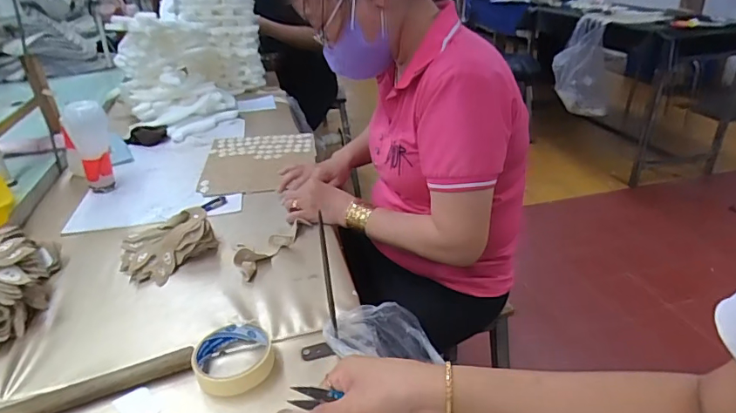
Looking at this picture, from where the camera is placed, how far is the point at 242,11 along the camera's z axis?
1442 millimetres

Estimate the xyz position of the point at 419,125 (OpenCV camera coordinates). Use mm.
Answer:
(74, -115, 694)

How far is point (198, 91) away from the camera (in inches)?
51.21

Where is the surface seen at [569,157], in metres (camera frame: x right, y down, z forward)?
(1.018, -0.249, 2.470)

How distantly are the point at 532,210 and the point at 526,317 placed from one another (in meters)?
0.70

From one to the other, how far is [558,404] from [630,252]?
1.82 metres

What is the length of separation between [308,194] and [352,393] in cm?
45.8

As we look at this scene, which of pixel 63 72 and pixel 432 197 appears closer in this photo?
pixel 432 197

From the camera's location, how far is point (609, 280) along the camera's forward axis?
1835 mm

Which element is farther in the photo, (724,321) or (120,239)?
(120,239)

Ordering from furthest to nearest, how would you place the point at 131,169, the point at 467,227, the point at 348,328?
the point at 131,169, the point at 467,227, the point at 348,328

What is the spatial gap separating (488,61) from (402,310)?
370mm

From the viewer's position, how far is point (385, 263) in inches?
32.86

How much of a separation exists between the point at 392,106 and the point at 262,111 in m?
0.72

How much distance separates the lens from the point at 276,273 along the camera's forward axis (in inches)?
27.43

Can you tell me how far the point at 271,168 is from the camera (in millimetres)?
1038

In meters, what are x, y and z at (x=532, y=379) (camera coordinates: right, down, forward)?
(0.127, 0.134, 0.377)

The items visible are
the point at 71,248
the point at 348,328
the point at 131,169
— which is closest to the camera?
the point at 348,328

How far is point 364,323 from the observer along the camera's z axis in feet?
1.91

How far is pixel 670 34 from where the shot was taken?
6.615 feet

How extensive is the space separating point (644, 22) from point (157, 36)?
2.17 meters

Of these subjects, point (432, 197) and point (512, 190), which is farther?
point (512, 190)

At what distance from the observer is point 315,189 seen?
81.1 centimetres
